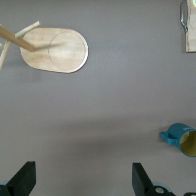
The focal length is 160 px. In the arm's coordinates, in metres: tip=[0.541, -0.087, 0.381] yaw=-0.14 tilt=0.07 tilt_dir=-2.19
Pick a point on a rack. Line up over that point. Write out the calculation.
Rack: pixel (55, 50)
Spot straight below the gripper: (95, 104)
Offset right in the image ≈ -0.126 m
Offset up in the image ≈ 0.178 m
Image right, in the arm's axes = (cos(yaw), sin(yaw)) = (cos(-0.14), sin(-0.14)) = (0.990, -0.140)
Image up, in the arm's axes = (-sin(yaw), cos(yaw)) = (0.140, 0.990)
Move = offset right * image right + offset up * image up = -0.126 * (0.990, -0.140) + 0.178 * (0.140, 0.990) = (-0.100, 0.194) m
Target = tip + move = (0.541, -0.087) + (-0.100, 0.194) = (0.441, 0.107) m
Distance to move = sqrt((-0.100)^2 + 0.194^2) = 0.218 m
Lined up to begin with (within 0.02 m)? 0.218 >= 0.02, so no
